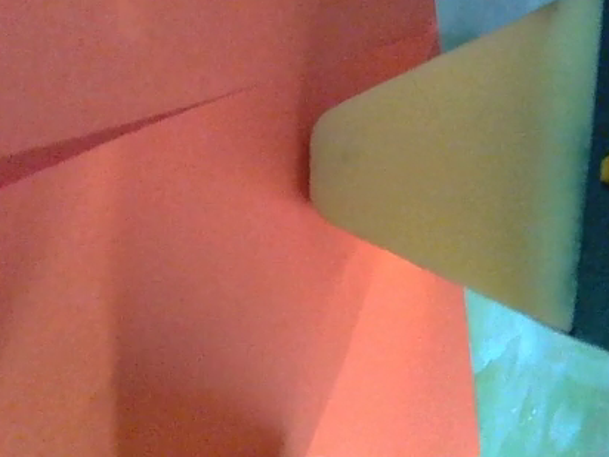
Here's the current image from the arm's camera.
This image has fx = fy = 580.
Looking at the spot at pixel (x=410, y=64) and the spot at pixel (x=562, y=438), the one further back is the spot at pixel (x=562, y=438).
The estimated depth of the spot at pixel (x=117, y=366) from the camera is 0.069 metres.
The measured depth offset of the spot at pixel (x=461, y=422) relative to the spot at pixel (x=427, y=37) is 0.024 metres.
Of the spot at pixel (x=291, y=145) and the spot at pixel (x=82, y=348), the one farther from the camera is the spot at pixel (x=291, y=145).
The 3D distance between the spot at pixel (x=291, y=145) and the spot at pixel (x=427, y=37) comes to 0.038 metres.
